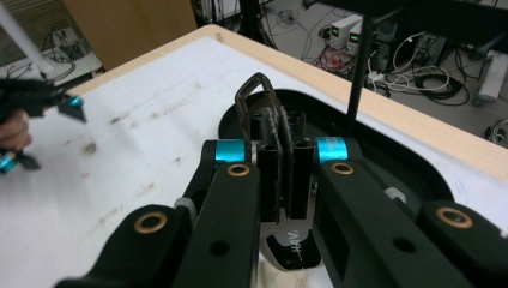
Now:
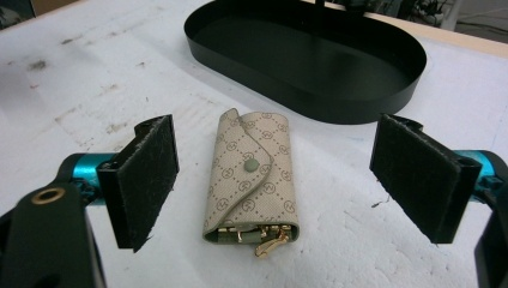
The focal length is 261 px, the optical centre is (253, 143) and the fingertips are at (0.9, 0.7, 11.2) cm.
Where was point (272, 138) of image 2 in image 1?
out of view
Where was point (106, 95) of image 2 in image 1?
[143, 196]
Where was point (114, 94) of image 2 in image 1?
[151, 196]
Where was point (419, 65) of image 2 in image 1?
[445, 199]
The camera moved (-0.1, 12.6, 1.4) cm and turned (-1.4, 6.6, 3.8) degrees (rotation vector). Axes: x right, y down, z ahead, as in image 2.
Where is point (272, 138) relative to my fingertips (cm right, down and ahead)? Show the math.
In image 1: out of view, so can't triangulate
Depth ≈ 20.7 cm
Right of the camera = (x - centre x) · depth / focal length = (272 - 253) · 20.7 / 261 = 1.5 cm
Down from the camera = (y - centre y) · depth / focal length = (138 - 143) · 20.7 / 261 = -0.4 cm
Offset = (right, down, depth) - fingertips = (1.5, -0.4, 20.7) - (0.9, 0.7, 11.2) = (0.6, -1.1, 9.5) cm
Would the fingertips close on that exact spot? no
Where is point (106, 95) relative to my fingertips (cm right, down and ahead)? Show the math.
In image 1: (143, 196)
Lens distortion: small
Corrected for the turn = (143, 196) rotated by (1.4, -6.6, -3.8) degrees = (110, 201)
Disparity in y = 201 - 95 = 106 px
Pixels from centre = 201 - 143 = 58 px
Depth = (focal length · move down - pixels from centre · move ahead) / disparity = (261 · 12.6 - 58 · 1.4) / 106 = (3288.6 - 81.2) / 106 = 3207.4 / 106 = 30.3 cm
Right of the camera ≈ -17.3 cm
Down from the camera ≈ -5.6 cm
Offset = (right, down, depth) - fingertips = (-17.3, -5.6, 30.3) - (0.9, 0.7, 11.2) = (-18.2, -6.3, 19.1) cm
Would the fingertips close on that exact spot? no
